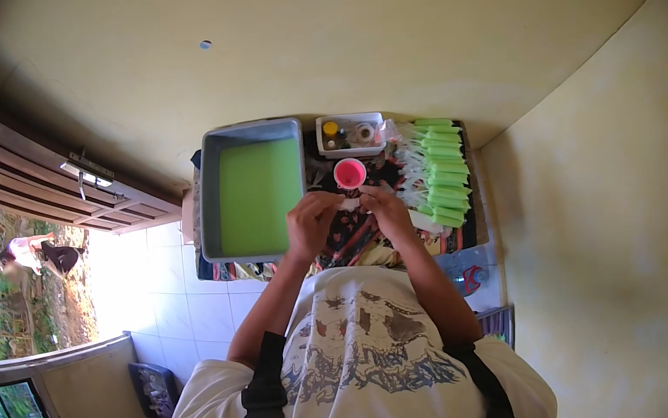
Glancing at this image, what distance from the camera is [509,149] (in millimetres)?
973

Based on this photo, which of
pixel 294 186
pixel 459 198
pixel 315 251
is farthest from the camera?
pixel 294 186

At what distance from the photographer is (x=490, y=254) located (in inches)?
46.27

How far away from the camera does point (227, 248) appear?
84.8 cm

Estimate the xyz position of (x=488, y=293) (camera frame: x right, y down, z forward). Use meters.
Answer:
(0.798, 0.446, 1.170)

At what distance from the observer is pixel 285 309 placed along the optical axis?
0.461m

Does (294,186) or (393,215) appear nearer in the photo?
(393,215)

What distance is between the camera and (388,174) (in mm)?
844

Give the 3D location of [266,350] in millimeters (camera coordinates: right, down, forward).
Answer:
(-97, 203, 335)

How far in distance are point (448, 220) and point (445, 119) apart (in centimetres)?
35.4

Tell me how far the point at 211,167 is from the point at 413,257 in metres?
0.603

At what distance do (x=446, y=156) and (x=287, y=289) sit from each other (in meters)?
0.634

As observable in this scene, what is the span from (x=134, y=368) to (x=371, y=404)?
2110 mm

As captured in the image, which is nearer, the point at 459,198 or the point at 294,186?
the point at 459,198

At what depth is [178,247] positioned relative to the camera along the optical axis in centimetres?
148.8

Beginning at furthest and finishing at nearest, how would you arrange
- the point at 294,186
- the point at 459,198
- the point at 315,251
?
the point at 294,186 > the point at 459,198 > the point at 315,251

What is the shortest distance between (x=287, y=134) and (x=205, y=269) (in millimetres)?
508

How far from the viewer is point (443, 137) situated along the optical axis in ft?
2.551

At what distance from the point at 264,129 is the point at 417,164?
1.587 ft

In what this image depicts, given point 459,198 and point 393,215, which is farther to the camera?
point 459,198

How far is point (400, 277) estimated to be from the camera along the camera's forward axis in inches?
20.77

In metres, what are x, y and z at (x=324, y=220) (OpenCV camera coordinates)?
(-0.016, 0.020, 0.463)

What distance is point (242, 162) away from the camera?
0.814m
